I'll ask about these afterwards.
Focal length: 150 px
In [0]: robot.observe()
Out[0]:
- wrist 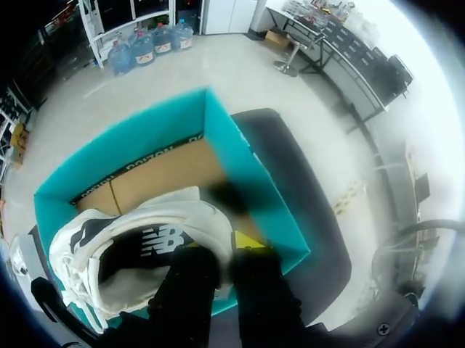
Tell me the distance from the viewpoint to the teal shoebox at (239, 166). 24.6cm
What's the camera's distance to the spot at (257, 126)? 38.5cm
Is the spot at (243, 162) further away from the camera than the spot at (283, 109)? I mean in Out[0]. no
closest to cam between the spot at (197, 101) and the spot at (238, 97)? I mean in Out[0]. the spot at (197, 101)
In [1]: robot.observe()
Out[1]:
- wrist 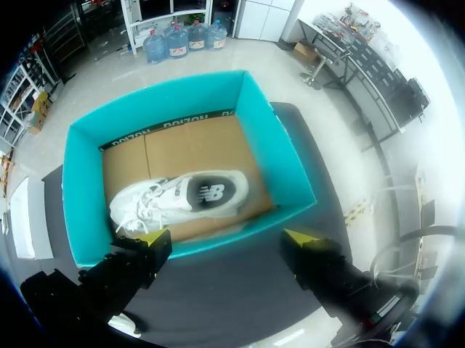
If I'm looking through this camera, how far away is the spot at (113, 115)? 23.7cm
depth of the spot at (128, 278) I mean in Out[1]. 4.7cm
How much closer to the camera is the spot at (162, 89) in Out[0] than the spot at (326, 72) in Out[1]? 62.9cm
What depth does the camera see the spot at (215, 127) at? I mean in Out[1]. 38.1cm
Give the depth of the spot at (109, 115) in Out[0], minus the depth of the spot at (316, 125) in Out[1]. -34.7cm
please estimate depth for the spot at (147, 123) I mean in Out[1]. 31.6cm
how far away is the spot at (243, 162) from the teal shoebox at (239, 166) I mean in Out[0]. 2.2cm
